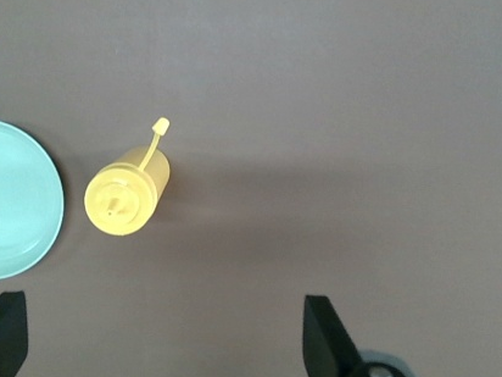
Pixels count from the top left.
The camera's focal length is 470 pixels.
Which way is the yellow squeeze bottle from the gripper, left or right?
Left
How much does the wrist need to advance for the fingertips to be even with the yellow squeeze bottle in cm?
24.8 cm
